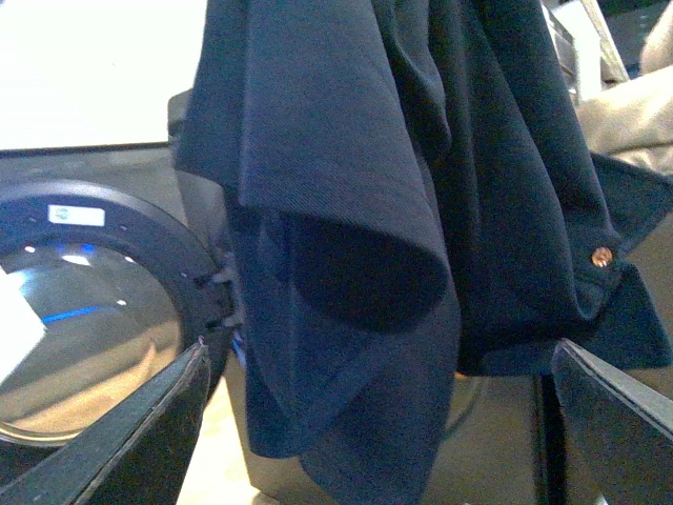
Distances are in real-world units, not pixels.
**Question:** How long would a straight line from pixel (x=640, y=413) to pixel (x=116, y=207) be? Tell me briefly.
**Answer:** Just about 68.6 centimetres.

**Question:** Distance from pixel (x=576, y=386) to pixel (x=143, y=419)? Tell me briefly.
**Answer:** Just about 8.5 centimetres.

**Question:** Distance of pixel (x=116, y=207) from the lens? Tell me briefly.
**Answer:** 63.0 centimetres.

